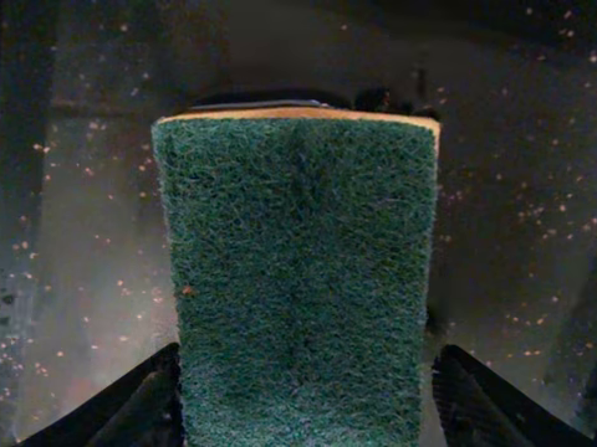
The estimated depth of point (448, 283) from the camera is 0.103 m.
The estimated depth of point (406, 165) from the camera is 0.071 m.
The estimated depth of point (368, 215) from the camera is 0.073 m.
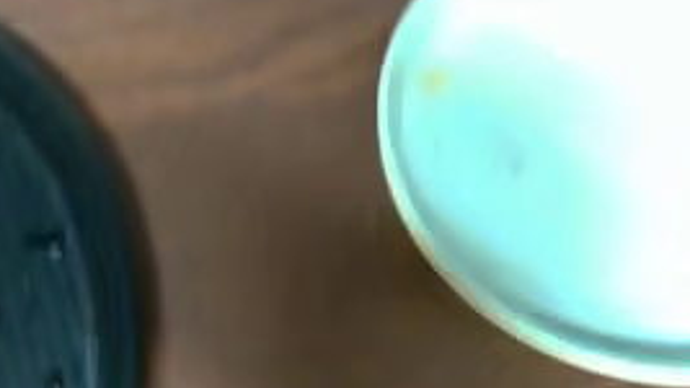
The estimated depth of point (399, 311) from the camera is 0.298 m.
The estimated depth of point (96, 249) from the camera is 0.297 m.
The estimated depth of point (621, 138) from the camera is 0.327 m.
